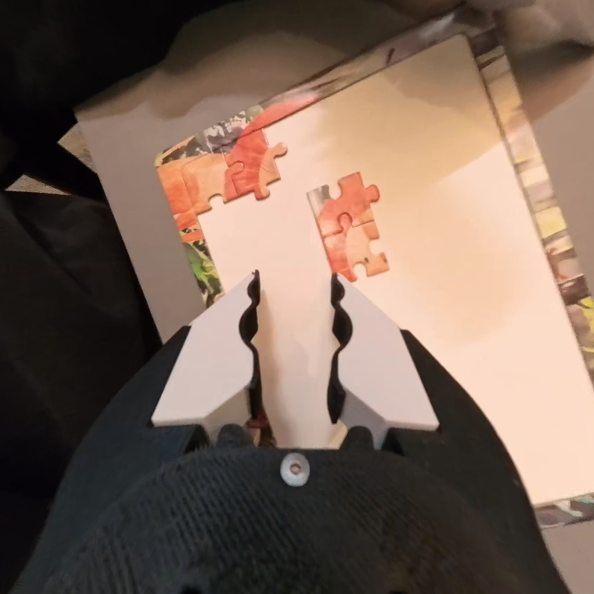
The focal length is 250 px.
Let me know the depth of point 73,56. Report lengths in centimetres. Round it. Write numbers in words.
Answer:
Sixteen centimetres
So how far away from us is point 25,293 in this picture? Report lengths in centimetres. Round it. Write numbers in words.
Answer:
Thirteen centimetres
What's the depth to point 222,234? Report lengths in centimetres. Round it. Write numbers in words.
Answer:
Seventeen centimetres
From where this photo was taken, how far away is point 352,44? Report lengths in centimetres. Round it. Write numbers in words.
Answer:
Fifteen centimetres
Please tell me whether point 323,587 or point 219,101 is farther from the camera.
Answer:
Point 219,101
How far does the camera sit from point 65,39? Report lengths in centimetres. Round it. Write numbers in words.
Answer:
Fifteen centimetres
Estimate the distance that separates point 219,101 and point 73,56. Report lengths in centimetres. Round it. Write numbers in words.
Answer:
Nine centimetres
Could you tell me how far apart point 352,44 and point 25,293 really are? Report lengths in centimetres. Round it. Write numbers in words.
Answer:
Twenty-three centimetres
